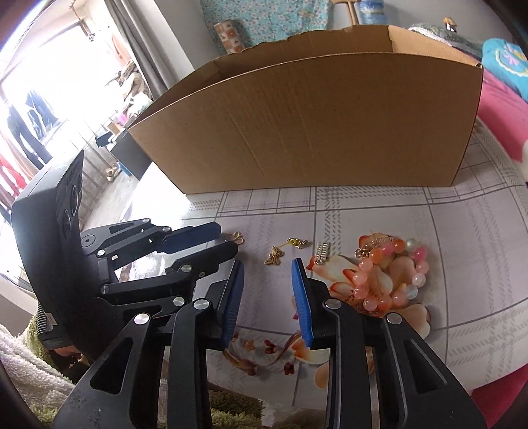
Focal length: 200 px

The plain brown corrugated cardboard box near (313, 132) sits 4.9 in from the camera.
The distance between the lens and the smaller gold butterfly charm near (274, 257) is 6.1 in.
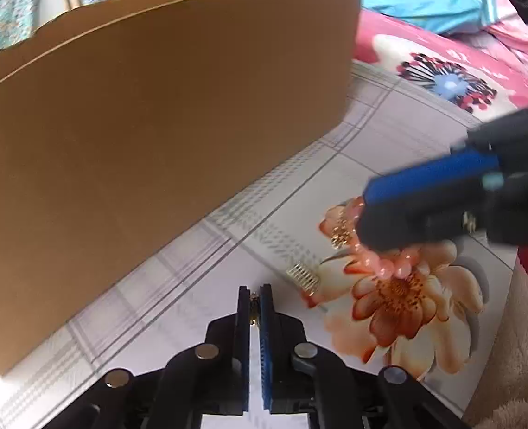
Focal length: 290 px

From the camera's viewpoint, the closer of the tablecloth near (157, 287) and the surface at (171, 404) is the surface at (171, 404).
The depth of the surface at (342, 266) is 5.5 in.
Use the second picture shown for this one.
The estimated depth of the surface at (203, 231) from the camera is 6.0 in.
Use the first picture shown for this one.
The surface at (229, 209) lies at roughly 7.9 in from the camera.
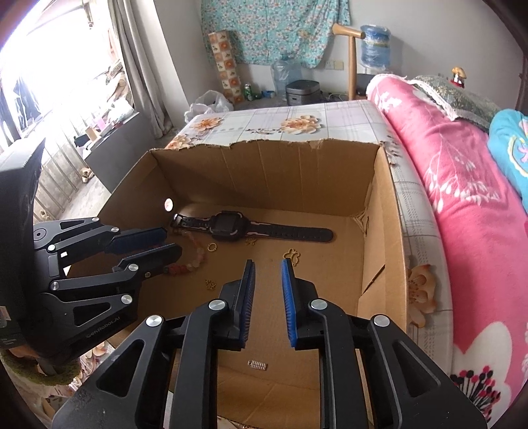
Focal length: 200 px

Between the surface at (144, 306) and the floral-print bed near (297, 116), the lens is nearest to the surface at (144, 306).
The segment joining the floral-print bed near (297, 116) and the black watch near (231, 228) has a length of 14.5 in.
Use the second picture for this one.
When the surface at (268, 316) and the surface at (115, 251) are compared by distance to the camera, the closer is the surface at (268, 316).
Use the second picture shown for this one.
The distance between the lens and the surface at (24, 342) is 3.7 in.
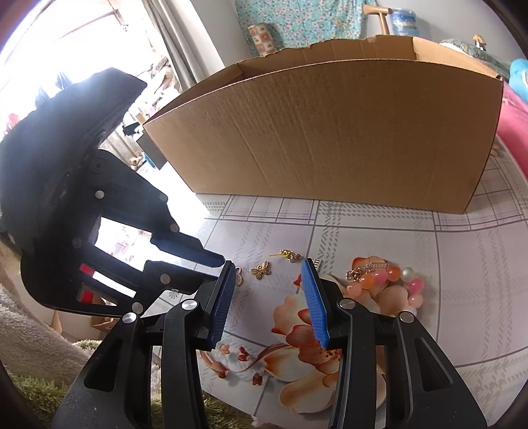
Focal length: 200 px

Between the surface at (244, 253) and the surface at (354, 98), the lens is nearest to the surface at (354, 98).
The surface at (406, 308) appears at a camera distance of 3.8 in.
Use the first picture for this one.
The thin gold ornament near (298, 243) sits 6.0 in from the camera.
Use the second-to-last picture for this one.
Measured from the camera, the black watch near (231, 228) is 10.2 in away.
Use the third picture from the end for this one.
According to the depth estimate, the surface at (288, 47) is 4.6 in from the camera.
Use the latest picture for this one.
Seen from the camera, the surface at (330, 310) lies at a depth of 3.1 in.
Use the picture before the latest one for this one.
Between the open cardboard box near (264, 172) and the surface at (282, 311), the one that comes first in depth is the surface at (282, 311).
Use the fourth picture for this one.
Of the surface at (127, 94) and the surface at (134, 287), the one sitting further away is the surface at (134, 287).
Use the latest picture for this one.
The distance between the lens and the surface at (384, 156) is 4.3 in.
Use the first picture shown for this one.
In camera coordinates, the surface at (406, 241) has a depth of 4.7 in.
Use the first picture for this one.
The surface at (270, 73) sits 3.6 in from the camera.
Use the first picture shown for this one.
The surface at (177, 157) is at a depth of 7.0 in.
